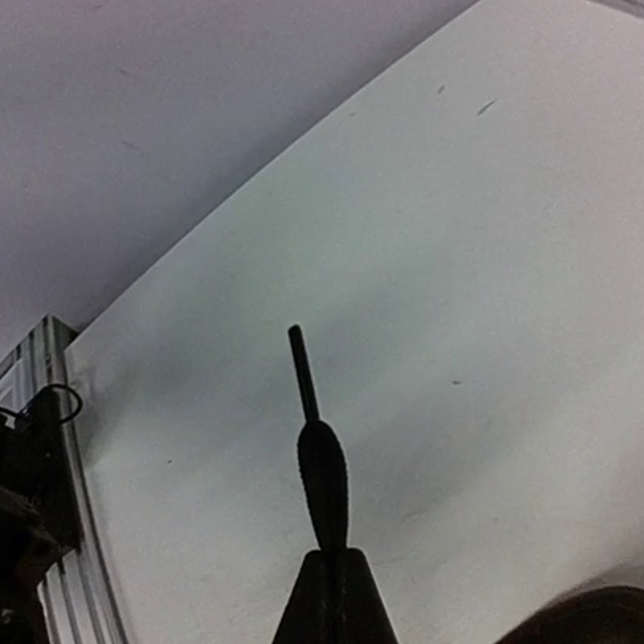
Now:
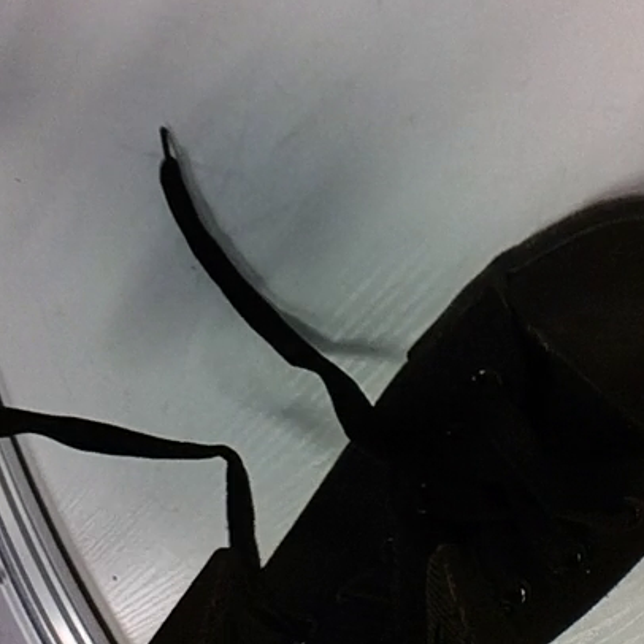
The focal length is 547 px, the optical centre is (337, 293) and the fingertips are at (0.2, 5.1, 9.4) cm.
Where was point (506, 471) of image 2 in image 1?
out of view
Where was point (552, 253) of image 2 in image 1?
[568, 618]
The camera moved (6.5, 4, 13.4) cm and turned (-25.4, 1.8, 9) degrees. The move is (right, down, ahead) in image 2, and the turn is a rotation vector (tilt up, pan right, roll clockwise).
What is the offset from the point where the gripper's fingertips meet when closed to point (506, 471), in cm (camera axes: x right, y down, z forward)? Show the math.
In image 1: out of view, so can't triangulate
Depth: about 12.0 cm
Right of the camera: about 4.0 cm
Down from the camera: about 4.2 cm
From the fingertips = (right, down, depth) - fingertips = (4.0, 4.2, 12.0) - (0.2, 5.1, 9.4) = (3.8, -0.9, 2.6) cm
Between the fingers? no
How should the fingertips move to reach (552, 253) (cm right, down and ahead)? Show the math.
In image 1: (568, 618)
Lens distortion: too large to triangulate
Depth: about 12.7 cm
Right of the camera: about 5.3 cm
Down from the camera: about -1.0 cm
From the fingertips = (right, down, depth) - fingertips = (5.3, -1.0, 12.7) - (0.2, 5.1, 9.4) = (5.1, -6.1, 3.3) cm
Between the fingers? no
